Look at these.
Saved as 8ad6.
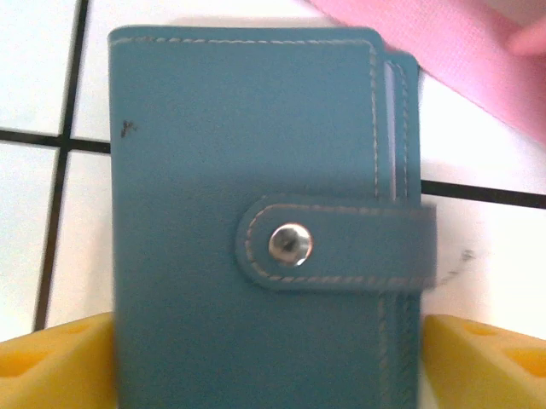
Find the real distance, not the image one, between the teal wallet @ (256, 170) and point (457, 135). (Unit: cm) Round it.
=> 6 cm
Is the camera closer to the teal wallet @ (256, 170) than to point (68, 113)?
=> yes
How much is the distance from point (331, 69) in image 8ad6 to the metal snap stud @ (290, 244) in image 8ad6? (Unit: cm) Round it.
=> 4 cm
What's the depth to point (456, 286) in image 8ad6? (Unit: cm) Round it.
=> 9 cm
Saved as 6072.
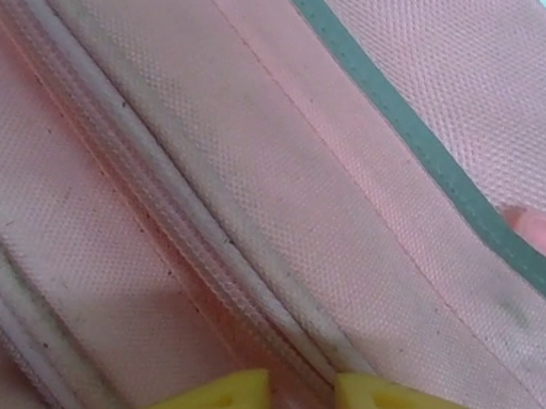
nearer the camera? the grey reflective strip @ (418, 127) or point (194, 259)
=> point (194, 259)
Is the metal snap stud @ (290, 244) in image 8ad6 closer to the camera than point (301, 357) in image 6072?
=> yes
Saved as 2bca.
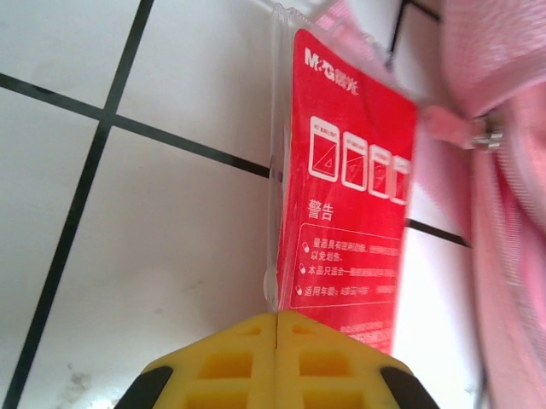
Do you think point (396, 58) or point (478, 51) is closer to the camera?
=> point (478, 51)
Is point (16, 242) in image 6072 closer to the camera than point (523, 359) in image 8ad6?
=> no
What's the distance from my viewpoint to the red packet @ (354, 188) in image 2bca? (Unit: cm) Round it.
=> 13 cm
